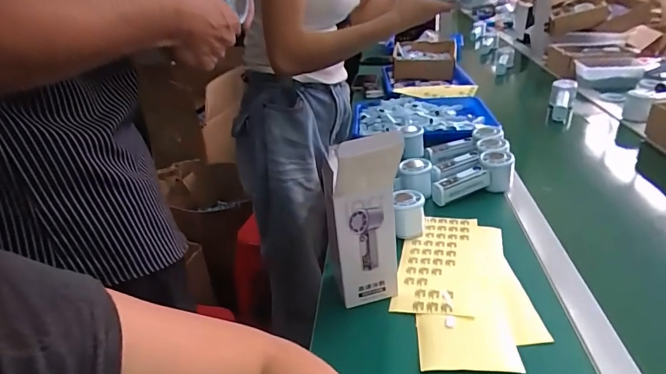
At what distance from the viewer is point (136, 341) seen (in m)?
0.26

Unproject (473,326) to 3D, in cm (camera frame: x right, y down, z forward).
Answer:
(16.1, 16.0, 48.3)

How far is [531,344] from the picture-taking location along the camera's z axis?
0.46 metres

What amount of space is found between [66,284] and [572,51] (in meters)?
1.53

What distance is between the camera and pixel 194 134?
1.72 m

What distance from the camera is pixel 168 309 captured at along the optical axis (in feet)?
0.92

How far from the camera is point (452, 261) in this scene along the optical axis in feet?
1.91

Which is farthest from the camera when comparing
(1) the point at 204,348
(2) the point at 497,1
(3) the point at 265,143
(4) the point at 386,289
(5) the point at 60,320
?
(2) the point at 497,1

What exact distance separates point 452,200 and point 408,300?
24.2 cm

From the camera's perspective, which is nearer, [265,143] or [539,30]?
[265,143]

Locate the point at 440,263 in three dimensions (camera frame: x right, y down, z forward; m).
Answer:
(0.148, 0.105, 0.583)

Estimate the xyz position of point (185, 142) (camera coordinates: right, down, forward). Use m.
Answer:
(-0.600, -0.181, 1.728)

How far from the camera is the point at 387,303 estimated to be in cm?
53.3

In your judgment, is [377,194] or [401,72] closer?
[377,194]

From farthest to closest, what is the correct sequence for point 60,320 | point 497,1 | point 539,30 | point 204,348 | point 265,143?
1. point 497,1
2. point 539,30
3. point 265,143
4. point 204,348
5. point 60,320

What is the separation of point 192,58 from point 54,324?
324 millimetres

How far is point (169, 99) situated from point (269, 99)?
955 millimetres

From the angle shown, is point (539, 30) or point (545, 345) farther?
point (539, 30)

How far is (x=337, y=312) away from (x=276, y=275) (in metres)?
0.48

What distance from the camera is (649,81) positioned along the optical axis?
3.888ft

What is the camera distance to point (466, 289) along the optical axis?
525 mm

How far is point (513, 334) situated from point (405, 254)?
0.607 feet

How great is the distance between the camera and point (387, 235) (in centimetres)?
49.6
